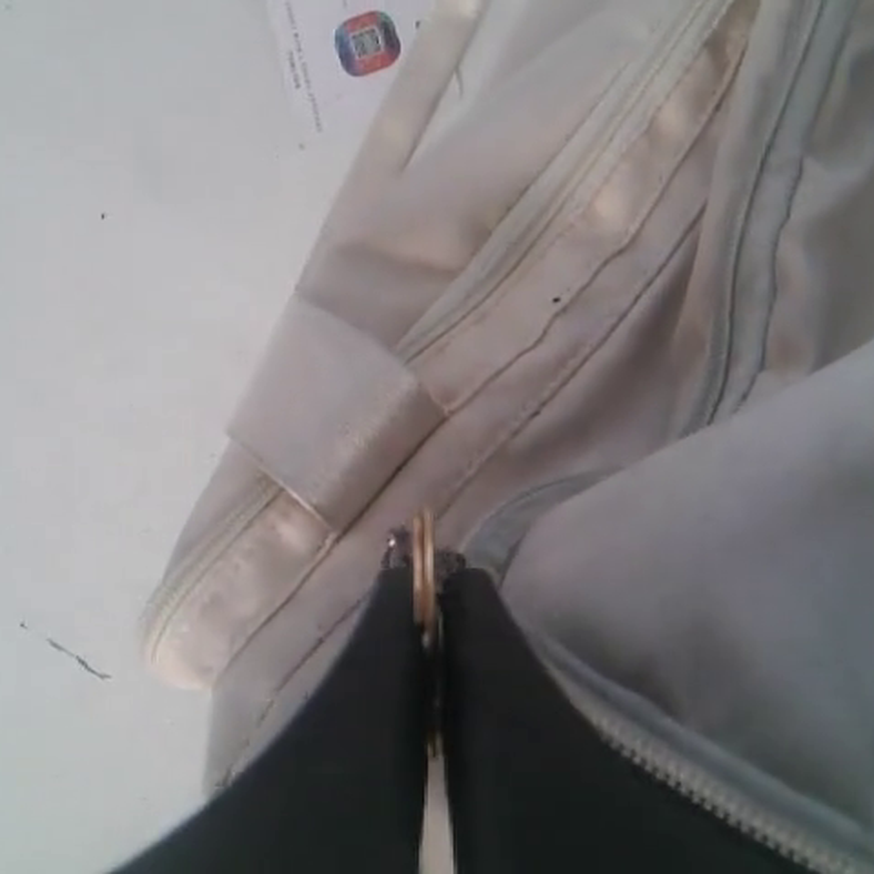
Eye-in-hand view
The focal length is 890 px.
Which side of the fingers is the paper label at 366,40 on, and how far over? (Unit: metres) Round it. 0.02 to the left
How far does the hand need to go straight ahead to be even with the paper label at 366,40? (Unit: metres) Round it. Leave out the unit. 0.28
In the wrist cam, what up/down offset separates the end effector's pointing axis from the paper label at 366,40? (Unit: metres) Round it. 0.08 up
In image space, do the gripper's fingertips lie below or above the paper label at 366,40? below
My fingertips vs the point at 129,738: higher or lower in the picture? higher
